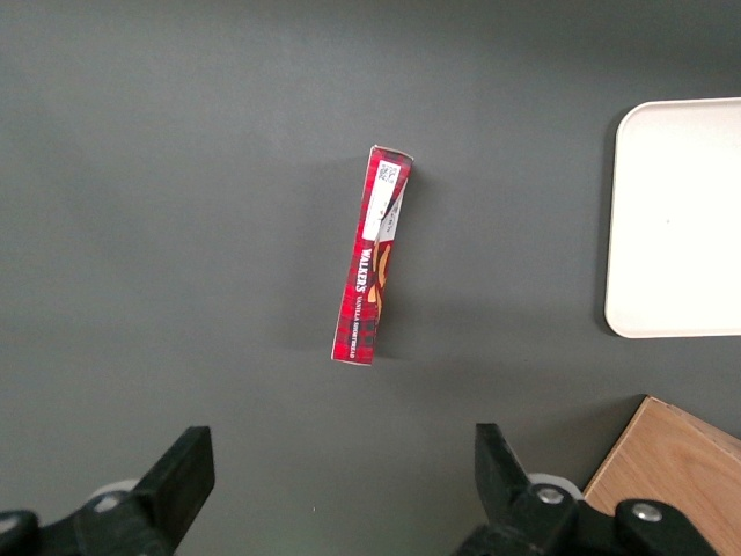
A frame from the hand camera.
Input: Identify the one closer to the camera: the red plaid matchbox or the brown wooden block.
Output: red plaid matchbox
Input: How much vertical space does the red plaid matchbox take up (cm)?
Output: 11.3
